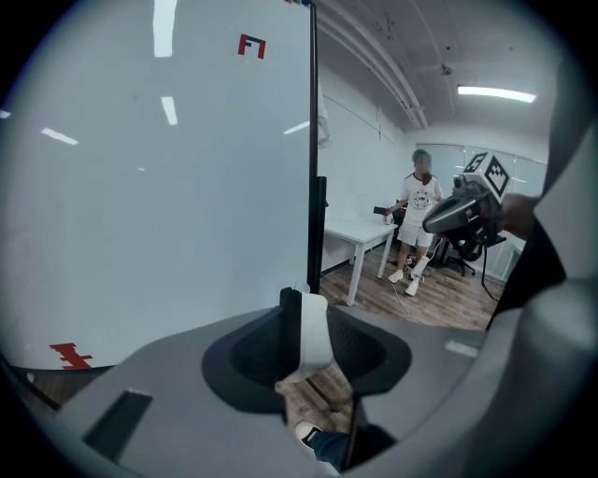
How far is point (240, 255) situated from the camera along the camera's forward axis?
0.235 meters

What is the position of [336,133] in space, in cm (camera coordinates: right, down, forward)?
(41.8, -120.9, 138.5)

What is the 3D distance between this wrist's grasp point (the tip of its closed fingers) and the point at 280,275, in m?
0.204

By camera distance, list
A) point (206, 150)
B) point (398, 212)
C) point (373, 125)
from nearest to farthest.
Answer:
point (206, 150) → point (373, 125) → point (398, 212)

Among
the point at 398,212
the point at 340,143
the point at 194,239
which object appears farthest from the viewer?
the point at 398,212

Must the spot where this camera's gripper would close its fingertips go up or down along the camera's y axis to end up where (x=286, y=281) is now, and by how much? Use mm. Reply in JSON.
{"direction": "down", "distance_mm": 48}

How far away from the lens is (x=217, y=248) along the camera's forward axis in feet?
0.681

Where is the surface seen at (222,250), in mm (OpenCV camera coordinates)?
(-128, 20, 214)

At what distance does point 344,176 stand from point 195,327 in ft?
6.100

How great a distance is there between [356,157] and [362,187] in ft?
1.428

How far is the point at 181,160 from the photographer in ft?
0.464

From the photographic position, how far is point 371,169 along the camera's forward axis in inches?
75.53

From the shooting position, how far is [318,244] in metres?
0.336

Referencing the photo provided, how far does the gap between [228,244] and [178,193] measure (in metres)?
0.107

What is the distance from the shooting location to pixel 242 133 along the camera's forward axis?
17.7 centimetres

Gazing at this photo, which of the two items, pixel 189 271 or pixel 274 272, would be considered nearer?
pixel 189 271

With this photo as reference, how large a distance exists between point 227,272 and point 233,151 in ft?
0.648

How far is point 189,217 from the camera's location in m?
0.170

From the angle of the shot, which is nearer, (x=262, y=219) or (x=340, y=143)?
(x=262, y=219)

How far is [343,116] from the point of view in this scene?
1363 millimetres

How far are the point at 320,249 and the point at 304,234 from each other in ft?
0.206

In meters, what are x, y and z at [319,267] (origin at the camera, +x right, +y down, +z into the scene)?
(0.048, 0.077, 0.362)

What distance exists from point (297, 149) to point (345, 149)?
1670 millimetres

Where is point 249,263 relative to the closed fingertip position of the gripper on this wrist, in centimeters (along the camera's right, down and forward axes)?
(-10.3, -0.6, 14.0)

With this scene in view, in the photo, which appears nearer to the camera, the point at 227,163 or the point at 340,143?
the point at 227,163

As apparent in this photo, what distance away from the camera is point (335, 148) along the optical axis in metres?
1.440

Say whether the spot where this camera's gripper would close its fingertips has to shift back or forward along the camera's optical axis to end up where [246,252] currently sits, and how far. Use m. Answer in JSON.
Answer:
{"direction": "forward", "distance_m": 0.130}
